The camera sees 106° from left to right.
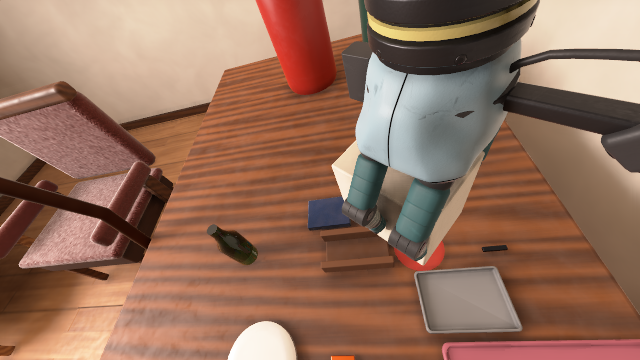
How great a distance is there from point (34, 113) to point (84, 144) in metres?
0.233

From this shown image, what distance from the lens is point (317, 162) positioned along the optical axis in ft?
2.762

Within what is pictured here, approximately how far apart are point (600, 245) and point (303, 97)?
1.181 metres

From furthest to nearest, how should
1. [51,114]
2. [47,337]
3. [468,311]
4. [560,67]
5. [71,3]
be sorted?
1. [71,3]
2. [47,337]
3. [51,114]
4. [560,67]
5. [468,311]

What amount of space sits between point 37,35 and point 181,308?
3.062 m

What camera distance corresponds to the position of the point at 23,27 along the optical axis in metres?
2.094

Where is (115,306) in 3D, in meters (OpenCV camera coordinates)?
(-1.351, 0.836, 1.602)

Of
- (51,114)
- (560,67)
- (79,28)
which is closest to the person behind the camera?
(560,67)

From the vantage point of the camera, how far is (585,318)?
0.450m

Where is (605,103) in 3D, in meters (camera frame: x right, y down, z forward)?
(0.099, -0.027, 0.084)

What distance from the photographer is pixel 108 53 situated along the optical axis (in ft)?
7.459

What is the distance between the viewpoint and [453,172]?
11.0 centimetres

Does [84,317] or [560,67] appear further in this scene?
[84,317]

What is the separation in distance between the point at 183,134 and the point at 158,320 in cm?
239.2

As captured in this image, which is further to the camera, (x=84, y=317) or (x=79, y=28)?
(x=79, y=28)

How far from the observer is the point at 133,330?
2.143ft

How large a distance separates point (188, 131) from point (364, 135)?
9.647ft

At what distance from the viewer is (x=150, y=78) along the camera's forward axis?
97.51 inches

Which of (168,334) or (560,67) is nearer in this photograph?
(168,334)

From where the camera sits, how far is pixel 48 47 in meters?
2.228

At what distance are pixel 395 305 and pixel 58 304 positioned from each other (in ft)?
7.964

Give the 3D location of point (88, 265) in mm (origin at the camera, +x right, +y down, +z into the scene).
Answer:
(-1340, 495, 1404)

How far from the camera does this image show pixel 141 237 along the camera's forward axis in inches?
31.30
